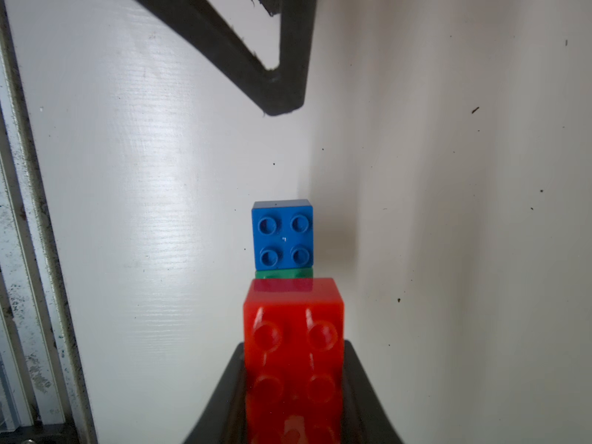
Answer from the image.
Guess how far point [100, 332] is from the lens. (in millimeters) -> I'd estimate 232 mm.
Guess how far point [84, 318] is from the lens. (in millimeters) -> I'd estimate 227 mm.
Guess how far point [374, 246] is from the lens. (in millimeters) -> I'd estimate 245 mm.
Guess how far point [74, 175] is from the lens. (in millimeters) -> I'd estimate 197 mm.
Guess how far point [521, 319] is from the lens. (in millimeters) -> I'd estimate 291 mm.
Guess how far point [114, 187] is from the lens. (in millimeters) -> I'd estimate 203 mm.
